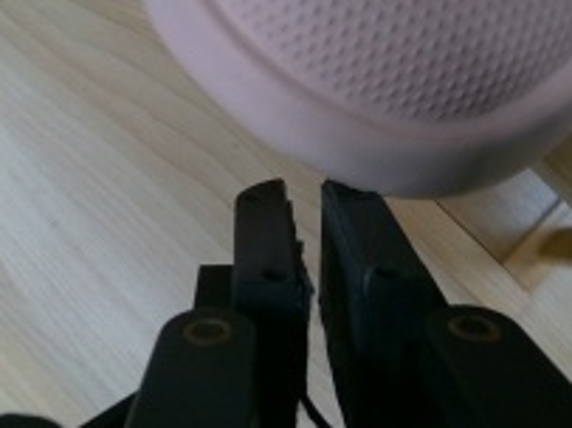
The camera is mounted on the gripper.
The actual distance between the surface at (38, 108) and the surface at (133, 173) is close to 60 mm.
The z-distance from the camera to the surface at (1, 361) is 303 mm.
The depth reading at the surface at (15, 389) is 303 mm.
